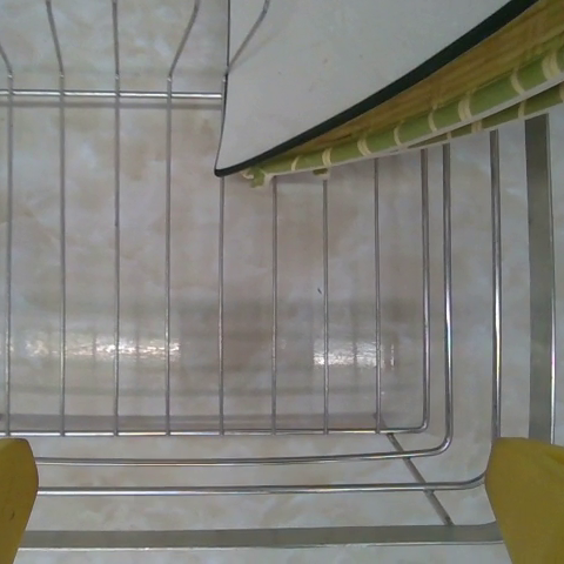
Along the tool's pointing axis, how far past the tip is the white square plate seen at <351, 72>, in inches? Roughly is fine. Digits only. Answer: 5
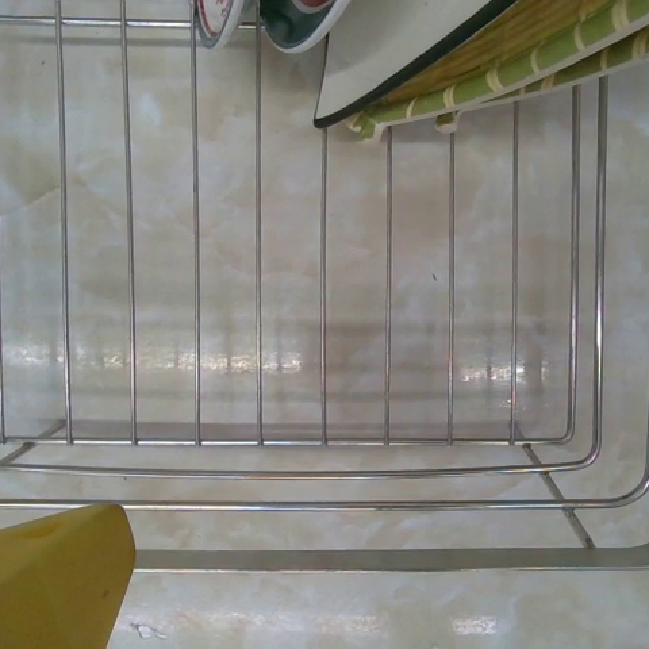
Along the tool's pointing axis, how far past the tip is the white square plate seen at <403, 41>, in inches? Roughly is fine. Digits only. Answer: 5
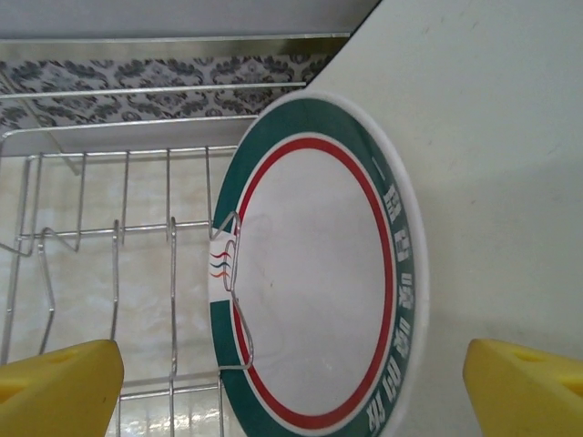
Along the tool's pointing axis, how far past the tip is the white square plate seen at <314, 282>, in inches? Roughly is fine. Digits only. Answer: 3
